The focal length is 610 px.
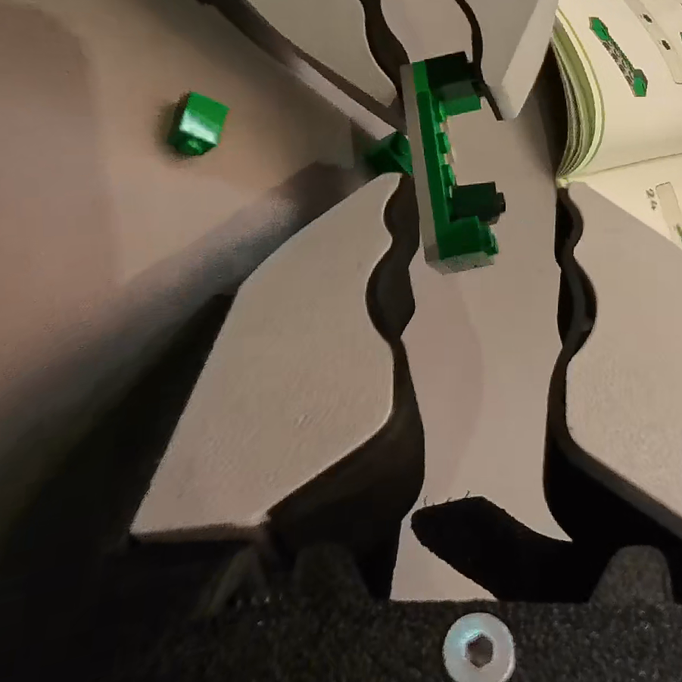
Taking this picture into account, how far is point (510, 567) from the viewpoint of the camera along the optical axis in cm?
17.3

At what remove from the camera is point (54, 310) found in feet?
0.405

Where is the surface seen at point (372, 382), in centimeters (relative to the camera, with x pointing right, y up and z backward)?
(0.5, -0.4, -8.1)

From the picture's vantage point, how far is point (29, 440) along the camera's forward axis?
0.121 m

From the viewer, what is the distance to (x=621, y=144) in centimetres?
20.3

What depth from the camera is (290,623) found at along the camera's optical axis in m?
0.059

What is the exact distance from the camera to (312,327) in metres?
0.091

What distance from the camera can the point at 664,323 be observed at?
8.0 centimetres

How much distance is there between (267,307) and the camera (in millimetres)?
96

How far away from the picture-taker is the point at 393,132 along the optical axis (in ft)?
0.551
